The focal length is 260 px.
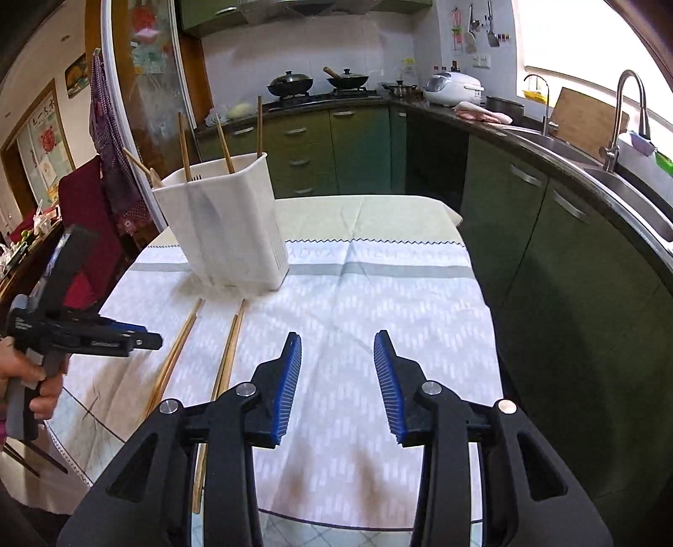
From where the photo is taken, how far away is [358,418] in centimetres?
19.6

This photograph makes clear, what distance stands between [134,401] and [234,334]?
6.21 inches

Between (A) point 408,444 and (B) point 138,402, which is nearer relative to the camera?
(A) point 408,444

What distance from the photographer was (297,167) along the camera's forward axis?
5.382 feet

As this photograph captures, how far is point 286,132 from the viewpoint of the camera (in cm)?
145.4

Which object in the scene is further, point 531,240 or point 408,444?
point 531,240

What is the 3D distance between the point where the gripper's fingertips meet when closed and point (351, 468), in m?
0.120

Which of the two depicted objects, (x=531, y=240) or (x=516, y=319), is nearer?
(x=531, y=240)

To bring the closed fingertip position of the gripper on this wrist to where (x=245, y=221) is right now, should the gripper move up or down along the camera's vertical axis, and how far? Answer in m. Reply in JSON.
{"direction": "up", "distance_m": 0.093}

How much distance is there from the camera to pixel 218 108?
4.759 feet

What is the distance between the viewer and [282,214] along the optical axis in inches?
18.13

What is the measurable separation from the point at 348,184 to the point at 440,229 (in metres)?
1.539

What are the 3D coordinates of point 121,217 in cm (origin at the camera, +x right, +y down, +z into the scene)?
(-115.4, -33.0, 102.3)

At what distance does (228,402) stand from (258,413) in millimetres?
10

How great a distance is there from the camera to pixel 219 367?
243 mm

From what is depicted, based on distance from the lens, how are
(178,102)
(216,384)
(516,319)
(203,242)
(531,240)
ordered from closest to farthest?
(216,384) → (203,242) → (531,240) → (516,319) → (178,102)

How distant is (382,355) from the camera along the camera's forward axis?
0.102 meters

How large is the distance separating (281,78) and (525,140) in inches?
60.65

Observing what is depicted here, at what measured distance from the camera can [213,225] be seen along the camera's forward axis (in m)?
0.255

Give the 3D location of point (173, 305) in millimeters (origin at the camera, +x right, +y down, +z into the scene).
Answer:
(-232, 39, 319)

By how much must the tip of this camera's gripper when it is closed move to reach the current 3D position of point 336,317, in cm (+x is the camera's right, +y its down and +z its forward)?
(0.1, 0.6, 14.9)

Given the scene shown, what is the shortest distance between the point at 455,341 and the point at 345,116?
1.627m

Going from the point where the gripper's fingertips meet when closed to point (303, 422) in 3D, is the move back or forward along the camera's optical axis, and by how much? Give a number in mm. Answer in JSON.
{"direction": "forward", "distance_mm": 69}

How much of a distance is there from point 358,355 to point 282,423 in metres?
0.175

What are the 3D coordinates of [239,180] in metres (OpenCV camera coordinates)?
(-0.086, -0.088, 0.212)

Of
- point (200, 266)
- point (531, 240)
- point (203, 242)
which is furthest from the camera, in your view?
point (531, 240)

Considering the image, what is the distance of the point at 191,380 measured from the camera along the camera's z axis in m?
0.233
